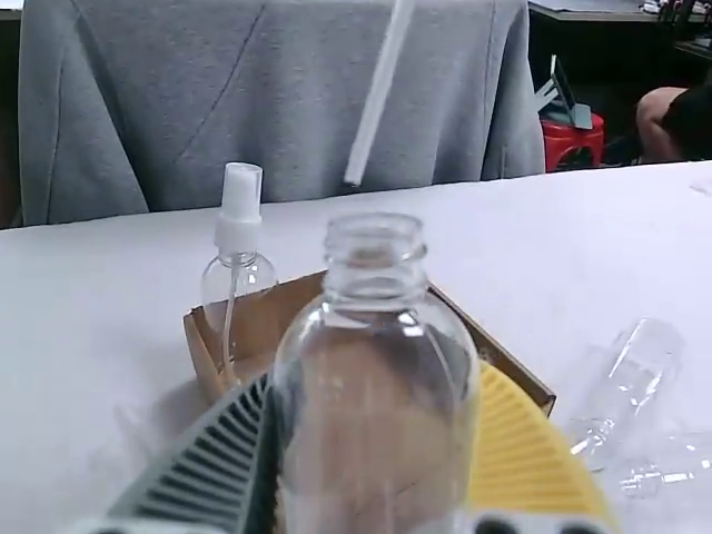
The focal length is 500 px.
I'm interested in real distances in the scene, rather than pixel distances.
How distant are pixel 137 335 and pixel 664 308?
399 mm

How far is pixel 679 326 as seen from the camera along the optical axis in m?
0.38

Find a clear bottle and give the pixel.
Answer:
(374, 367)

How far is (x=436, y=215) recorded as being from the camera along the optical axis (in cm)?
47.6

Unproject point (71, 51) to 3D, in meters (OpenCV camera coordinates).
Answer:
(-0.229, -0.177, 0.424)

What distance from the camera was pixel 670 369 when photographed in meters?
0.34

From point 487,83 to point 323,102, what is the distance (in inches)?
6.99

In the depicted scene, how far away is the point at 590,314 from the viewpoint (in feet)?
1.28

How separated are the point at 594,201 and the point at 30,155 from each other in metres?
0.54

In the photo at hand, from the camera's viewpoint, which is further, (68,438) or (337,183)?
(337,183)

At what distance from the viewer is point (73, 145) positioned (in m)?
0.46

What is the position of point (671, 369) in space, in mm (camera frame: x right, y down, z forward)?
(221, 72, 343)

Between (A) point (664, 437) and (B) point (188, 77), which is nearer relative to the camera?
(A) point (664, 437)

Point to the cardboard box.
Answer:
(211, 345)

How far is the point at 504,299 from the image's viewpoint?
1.296 ft

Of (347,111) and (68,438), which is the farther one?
(347,111)

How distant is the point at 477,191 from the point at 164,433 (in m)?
0.37

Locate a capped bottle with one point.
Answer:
[236, 278]

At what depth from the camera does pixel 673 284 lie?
1.394 ft

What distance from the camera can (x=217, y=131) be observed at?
49.0 cm
